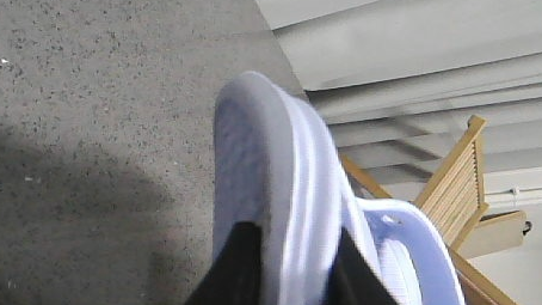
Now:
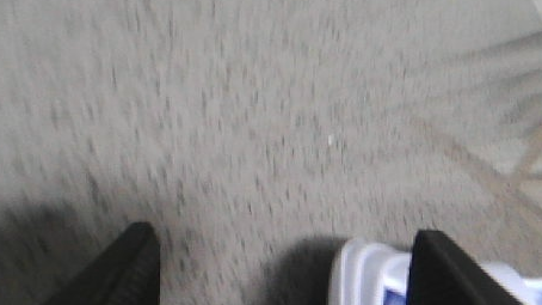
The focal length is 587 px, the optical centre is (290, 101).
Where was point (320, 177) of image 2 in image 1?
out of view
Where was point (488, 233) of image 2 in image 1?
[178, 209]
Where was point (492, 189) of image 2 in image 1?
[193, 178]
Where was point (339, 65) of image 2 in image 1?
[34, 13]
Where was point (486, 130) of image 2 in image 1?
[201, 133]
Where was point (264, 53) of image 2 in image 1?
out of view
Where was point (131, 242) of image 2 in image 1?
on the gripper
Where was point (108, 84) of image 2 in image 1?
out of view
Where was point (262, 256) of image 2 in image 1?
out of view
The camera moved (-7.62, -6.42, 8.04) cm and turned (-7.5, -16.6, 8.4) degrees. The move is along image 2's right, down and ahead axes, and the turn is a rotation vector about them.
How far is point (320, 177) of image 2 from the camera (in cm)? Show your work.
Match in image 1: out of view, so can't triangulate
Depth: about 23.9 cm
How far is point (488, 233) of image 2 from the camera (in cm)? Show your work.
Match in image 1: (178, 209)
Lens distortion: small
Without the rotation = (178, 209) rotated by (7.5, 16.6, -8.4) degrees = (361, 132)
Parallax in x = 361 - 488 = -127 px
Pixels from centre = 361 - 290 = 71 px
Depth = (focal length * move right - pixels from centre * move ahead) / parallax = (587 * (-7.62) - 71 * 8.04) / (-127) = (-4472.94 - 570.84) / (-127) = -5043.78 / (-127) = 39.7 cm
